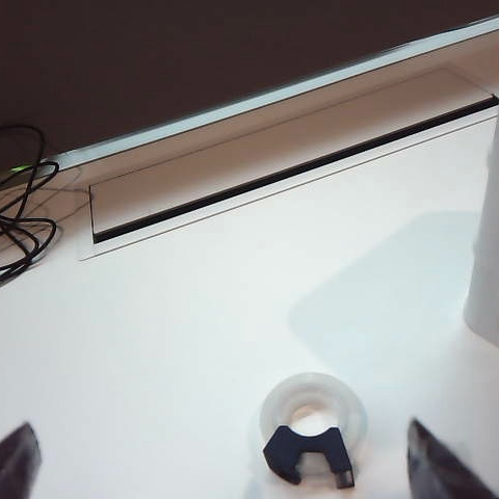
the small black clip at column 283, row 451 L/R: right
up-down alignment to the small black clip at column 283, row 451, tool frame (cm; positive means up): -10.1
